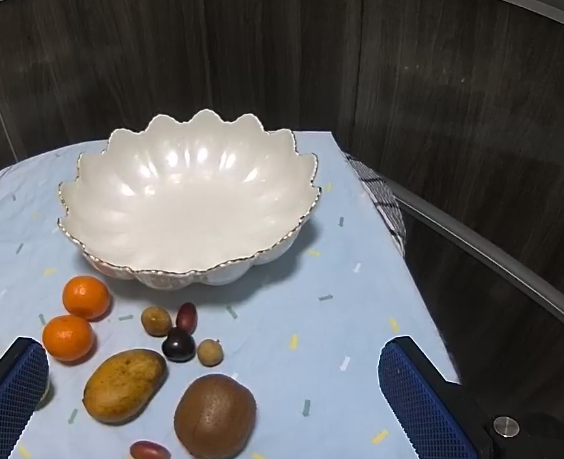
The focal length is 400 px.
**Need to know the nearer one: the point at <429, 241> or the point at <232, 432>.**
The point at <232, 432>

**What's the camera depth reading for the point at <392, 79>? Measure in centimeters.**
51 centimetres

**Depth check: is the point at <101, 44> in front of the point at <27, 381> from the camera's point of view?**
No

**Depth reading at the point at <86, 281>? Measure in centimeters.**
34 centimetres

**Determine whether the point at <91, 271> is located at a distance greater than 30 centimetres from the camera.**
Yes

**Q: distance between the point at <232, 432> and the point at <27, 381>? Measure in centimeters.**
19 centimetres

